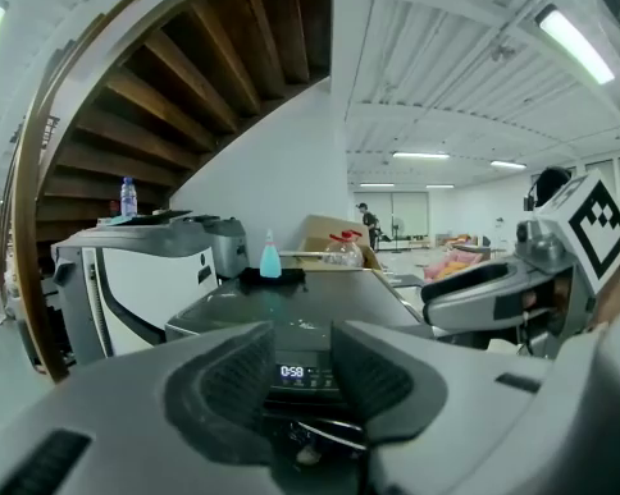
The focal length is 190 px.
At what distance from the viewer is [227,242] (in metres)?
1.260

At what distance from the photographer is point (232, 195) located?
169.7cm

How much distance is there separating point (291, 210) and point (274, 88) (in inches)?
44.67

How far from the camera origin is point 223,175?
1.658 m

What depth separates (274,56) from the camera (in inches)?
39.77

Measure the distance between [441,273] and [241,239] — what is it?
112.68 inches

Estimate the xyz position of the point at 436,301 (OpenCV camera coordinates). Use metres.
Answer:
(0.105, 0.047, 0.145)

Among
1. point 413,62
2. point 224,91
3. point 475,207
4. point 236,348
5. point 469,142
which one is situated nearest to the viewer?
point 236,348

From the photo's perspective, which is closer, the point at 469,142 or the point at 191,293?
the point at 191,293

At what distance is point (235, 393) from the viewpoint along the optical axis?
0.250ft

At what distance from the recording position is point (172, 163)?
1.368m

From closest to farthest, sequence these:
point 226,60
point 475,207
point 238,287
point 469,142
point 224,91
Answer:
point 238,287 → point 226,60 → point 224,91 → point 469,142 → point 475,207

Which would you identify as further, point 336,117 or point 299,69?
point 336,117

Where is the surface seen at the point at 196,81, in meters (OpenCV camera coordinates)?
(-0.712, -1.037, 0.836)

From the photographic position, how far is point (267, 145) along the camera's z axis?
161.8 centimetres

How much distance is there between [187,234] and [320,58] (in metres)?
1.856

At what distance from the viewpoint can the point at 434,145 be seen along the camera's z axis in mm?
3279

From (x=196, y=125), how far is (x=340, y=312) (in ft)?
5.588

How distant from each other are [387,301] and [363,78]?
2313mm

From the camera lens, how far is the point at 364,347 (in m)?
0.077

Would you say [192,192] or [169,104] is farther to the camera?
[192,192]

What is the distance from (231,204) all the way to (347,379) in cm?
186.1

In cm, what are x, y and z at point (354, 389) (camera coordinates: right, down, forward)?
(2.1, 6.7, 7.9)
